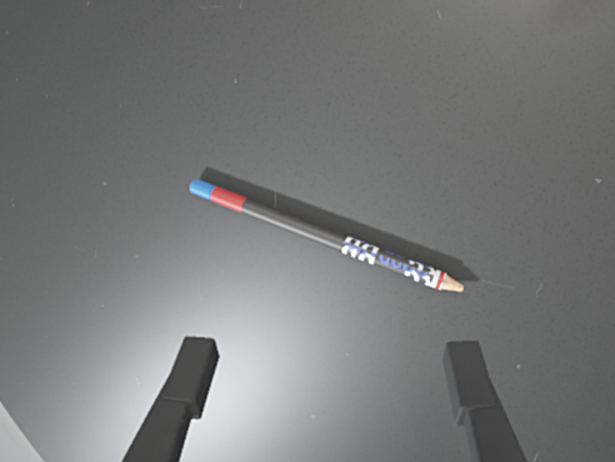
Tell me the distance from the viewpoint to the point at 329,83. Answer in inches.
Approx. 7 inches.
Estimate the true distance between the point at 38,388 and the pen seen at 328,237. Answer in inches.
Approx. 16 inches.
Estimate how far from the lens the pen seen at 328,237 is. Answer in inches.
Approx. 7 inches.
